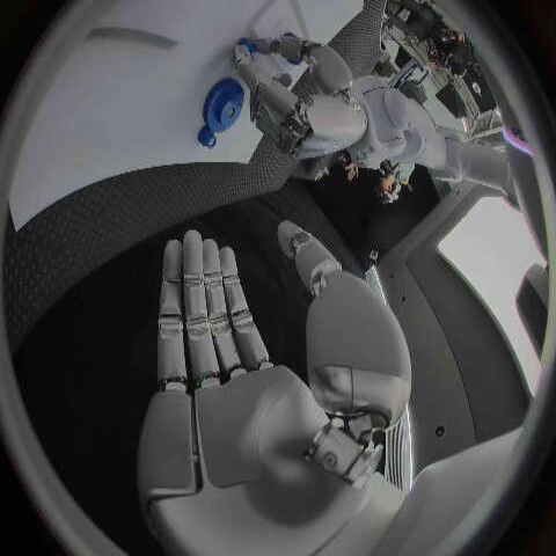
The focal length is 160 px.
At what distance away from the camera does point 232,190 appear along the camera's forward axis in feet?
1.18

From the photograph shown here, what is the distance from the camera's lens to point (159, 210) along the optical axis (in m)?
0.20

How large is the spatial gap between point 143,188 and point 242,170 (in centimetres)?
23.8

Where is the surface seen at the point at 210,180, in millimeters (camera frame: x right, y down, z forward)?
(-122, -145, 259)

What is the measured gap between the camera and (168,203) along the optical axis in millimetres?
204

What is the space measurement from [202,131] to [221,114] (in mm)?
33

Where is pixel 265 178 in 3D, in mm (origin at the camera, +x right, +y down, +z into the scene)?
(-31, -262, 487)

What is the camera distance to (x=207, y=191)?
0.911ft

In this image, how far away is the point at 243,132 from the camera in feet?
0.75

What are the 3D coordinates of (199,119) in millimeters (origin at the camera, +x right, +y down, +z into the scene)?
(-93, -155, 143)

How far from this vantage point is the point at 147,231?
19.6cm

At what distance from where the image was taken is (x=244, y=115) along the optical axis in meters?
0.20

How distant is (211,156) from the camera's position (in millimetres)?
212

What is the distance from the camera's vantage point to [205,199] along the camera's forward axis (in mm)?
288
